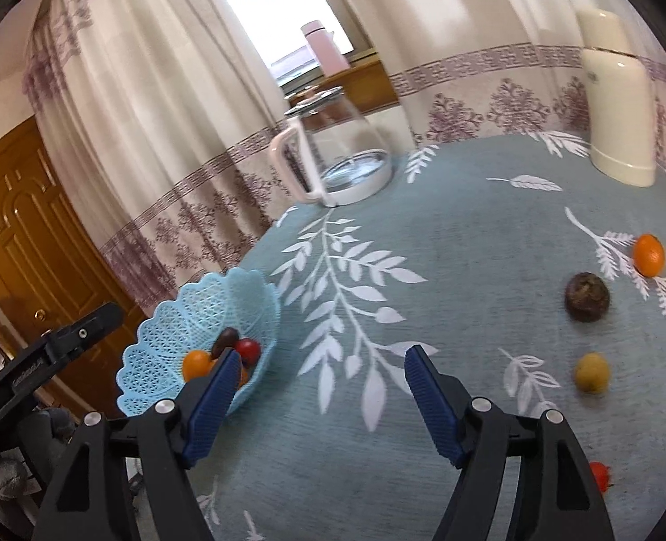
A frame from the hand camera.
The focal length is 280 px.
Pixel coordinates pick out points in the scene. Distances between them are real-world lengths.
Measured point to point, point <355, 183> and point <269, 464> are 41.0 cm apart.
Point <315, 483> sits 14.4 cm from the camera.
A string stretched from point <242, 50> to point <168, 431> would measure 76.4 cm.
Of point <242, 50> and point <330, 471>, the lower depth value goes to point <330, 471>.
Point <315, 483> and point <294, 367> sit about 11.3 cm from each other.
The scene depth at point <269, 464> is 16.6 cm.
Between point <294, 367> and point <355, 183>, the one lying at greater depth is point <355, 183>.
